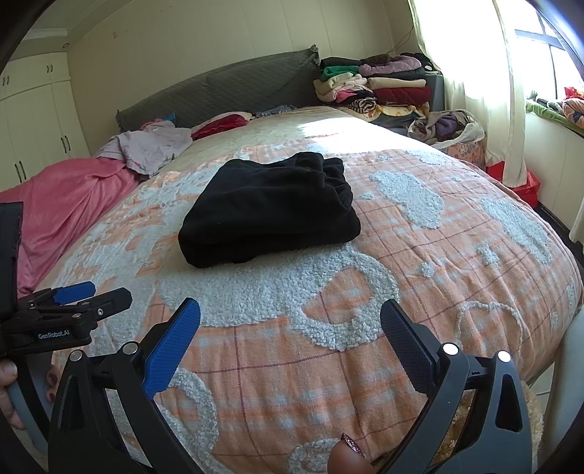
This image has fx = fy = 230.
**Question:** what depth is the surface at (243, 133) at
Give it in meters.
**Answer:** Approximately 1.095 m.

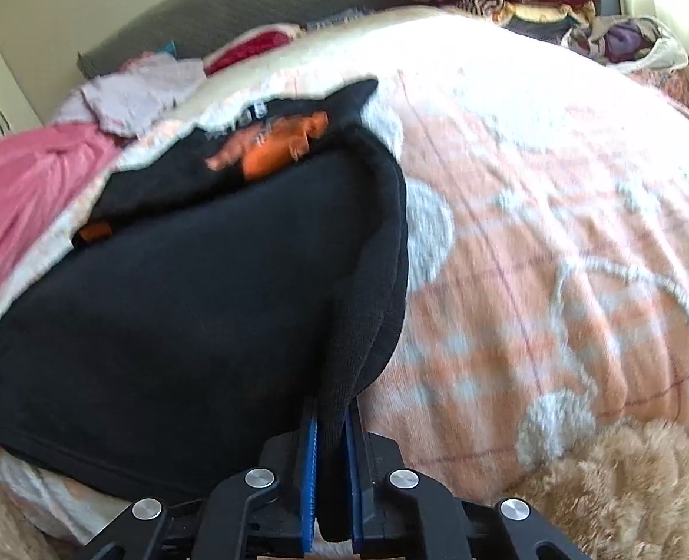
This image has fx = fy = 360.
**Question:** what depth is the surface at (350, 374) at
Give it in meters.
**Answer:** Approximately 0.118 m.

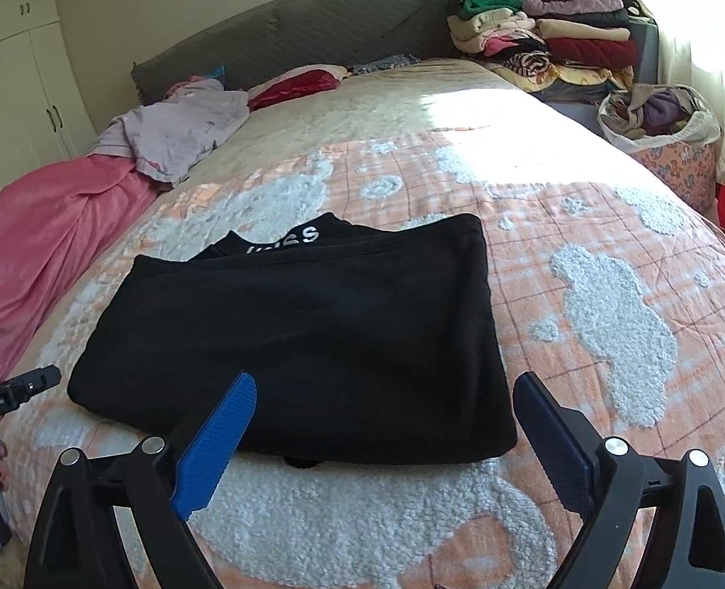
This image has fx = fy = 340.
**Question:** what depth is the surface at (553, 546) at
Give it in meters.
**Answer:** Approximately 0.118 m.

